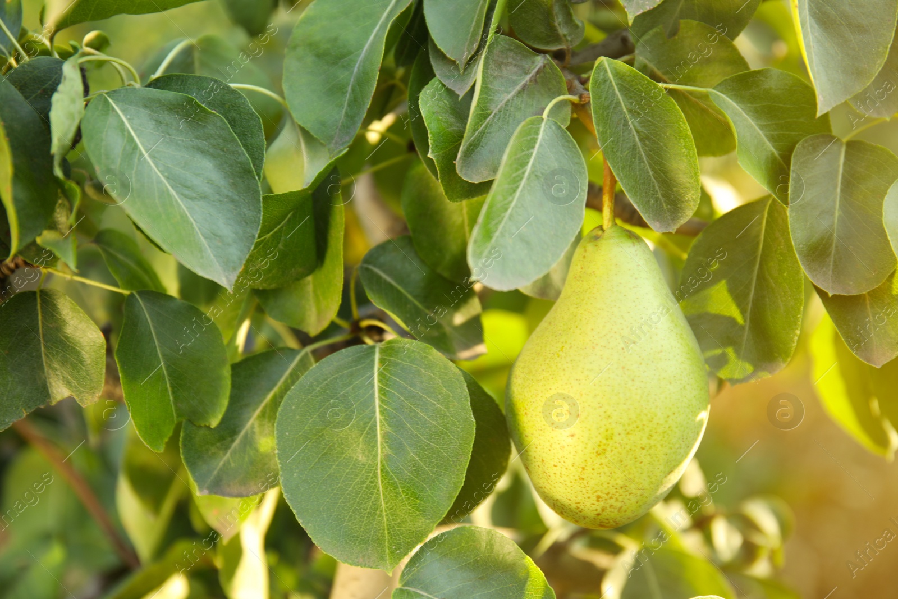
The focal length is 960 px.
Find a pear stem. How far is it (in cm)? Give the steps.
Pixel: (607, 196)
Edge pixels: (603, 155), (607, 229)
Apparent span = √((607 - 603)² + (229 - 155)²) = 74 px
Physical span ≈ 2.6 cm
Distance = focal length × physical span / apparent span = 960 × 2.6 / 74 = 33.7 cm
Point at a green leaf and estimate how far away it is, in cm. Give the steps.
Pixel: (374, 448)
Edge pixels: (341, 559), (408, 341)
Apparent span = √((408 - 341)² + (559 - 341)²) = 228 px
Physical span ≈ 7.4 cm
Distance = focal length × physical span / apparent span = 960 × 7.4 / 228 = 31.2 cm
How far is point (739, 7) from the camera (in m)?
0.354
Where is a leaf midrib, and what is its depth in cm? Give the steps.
Pixel: (165, 183)
Edge pixels: (106, 94), (224, 278)
Apparent span = √((224 - 106)² + (278 - 94)²) = 219 px
Physical span ≈ 6.7 cm
Distance = focal length × physical span / apparent span = 960 × 6.7 / 219 = 29.4 cm
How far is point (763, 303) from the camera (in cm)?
35.0
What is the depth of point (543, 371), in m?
0.311
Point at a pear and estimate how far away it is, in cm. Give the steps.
Pixel: (608, 387)
Edge pixels: (595, 527), (622, 228)
Apparent span = √((622 - 595)² + (527 - 228)²) = 300 px
Physical span ≈ 9.6 cm
Distance = focal length × physical span / apparent span = 960 × 9.6 / 300 = 30.7 cm
